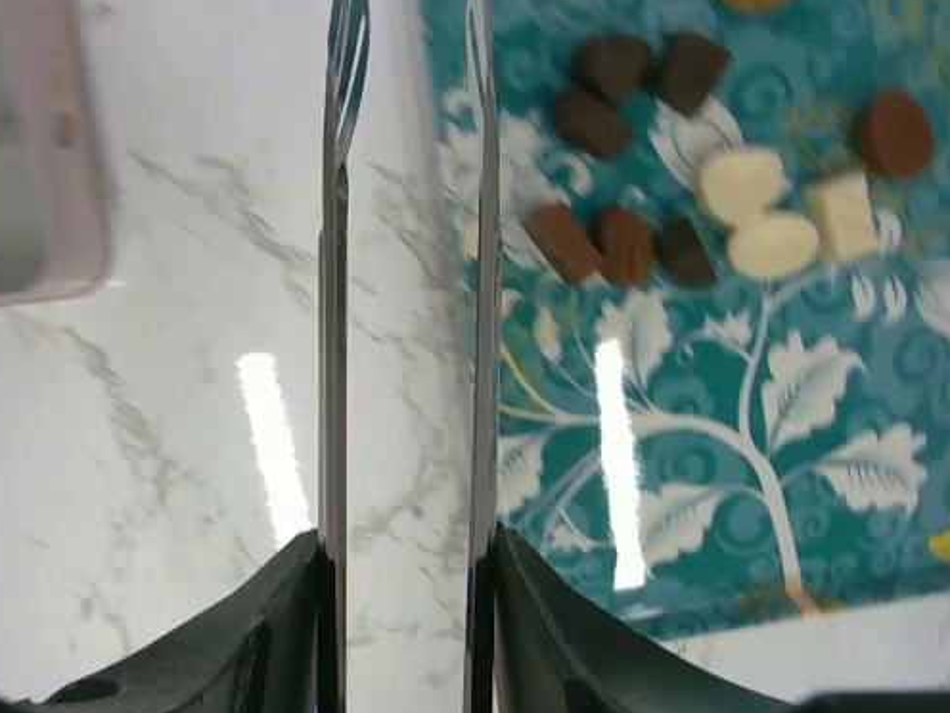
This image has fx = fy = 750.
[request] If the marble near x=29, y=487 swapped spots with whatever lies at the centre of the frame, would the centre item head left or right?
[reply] Left
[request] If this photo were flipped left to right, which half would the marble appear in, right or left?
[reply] Right
